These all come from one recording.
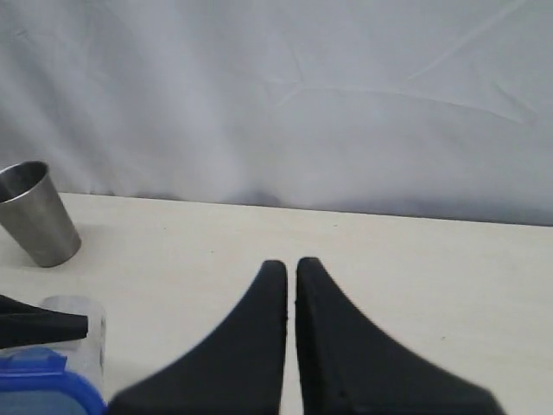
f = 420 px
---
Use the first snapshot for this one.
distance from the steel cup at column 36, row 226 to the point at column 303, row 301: 21.1 inches
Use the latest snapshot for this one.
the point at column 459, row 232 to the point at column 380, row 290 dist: 5.2 inches
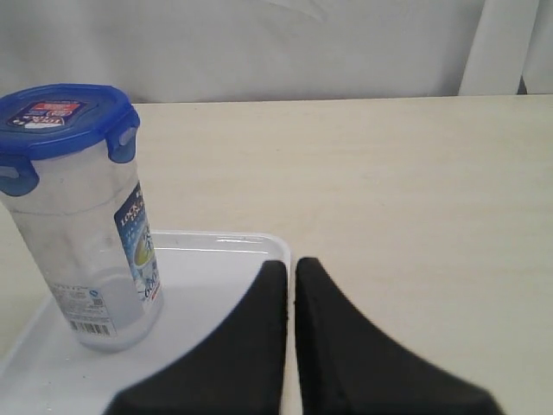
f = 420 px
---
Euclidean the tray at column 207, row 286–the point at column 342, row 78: 18.8 inches
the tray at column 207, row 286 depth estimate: 14.3 inches
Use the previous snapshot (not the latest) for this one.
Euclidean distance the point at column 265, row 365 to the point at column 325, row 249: 18.5 inches
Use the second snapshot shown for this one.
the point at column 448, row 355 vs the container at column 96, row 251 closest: the container at column 96, row 251
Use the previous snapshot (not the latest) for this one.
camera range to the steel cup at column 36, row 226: 21.2 inches
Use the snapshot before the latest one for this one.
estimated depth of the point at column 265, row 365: 2.5 inches
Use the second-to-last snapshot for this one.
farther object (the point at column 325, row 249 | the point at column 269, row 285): the point at column 325, row 249
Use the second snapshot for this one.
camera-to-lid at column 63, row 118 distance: 8.3 inches
